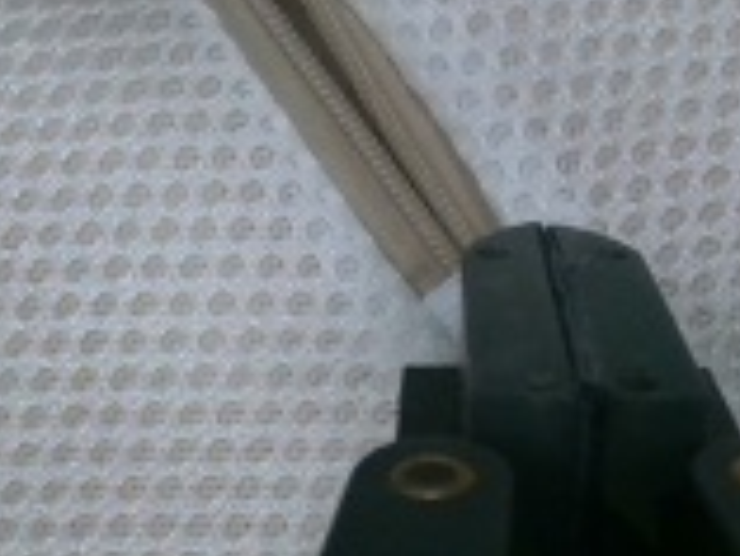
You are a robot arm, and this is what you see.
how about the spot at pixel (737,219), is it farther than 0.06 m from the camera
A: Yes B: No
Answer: A
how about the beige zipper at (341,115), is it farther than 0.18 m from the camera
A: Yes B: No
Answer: B
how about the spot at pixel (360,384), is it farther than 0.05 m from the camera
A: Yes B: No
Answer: A
